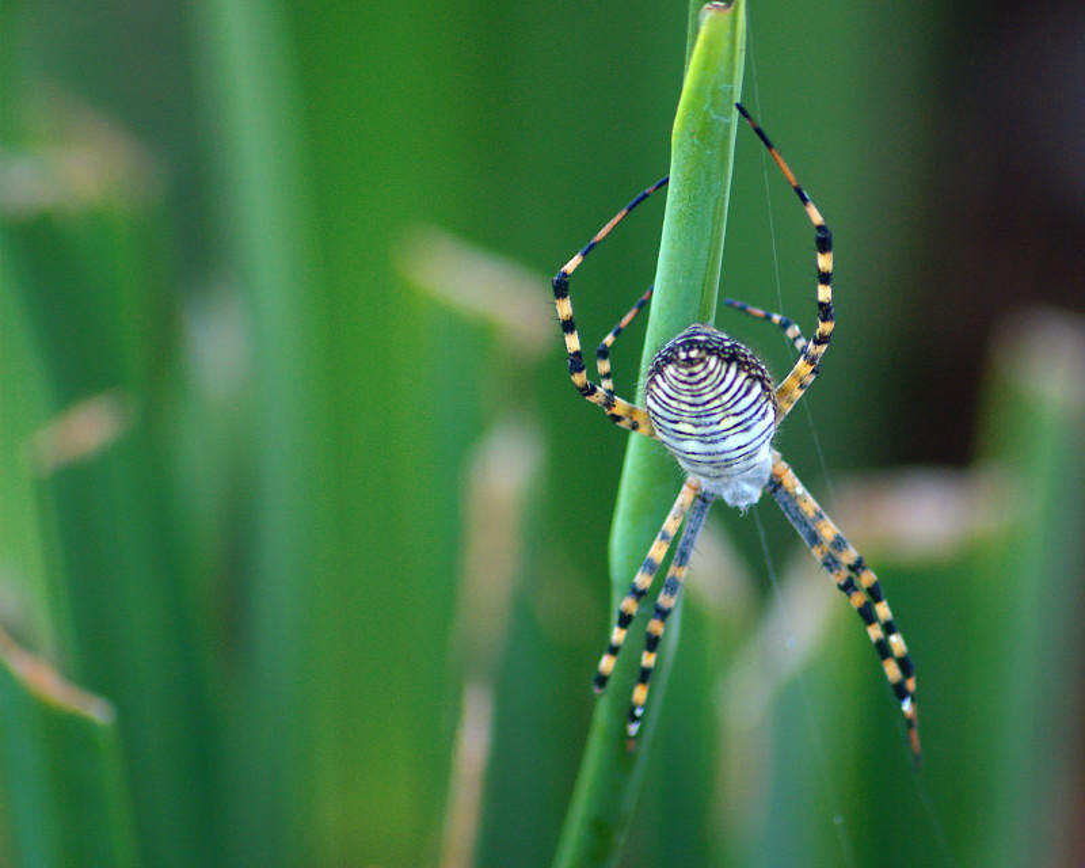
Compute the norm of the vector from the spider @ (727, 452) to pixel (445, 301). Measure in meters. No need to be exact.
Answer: 0.04
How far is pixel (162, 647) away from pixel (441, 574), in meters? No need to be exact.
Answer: 0.03
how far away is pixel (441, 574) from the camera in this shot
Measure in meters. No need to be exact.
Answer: 0.18
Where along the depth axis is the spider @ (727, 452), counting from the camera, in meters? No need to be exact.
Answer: 0.15
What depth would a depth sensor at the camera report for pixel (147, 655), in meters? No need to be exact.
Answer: 0.17
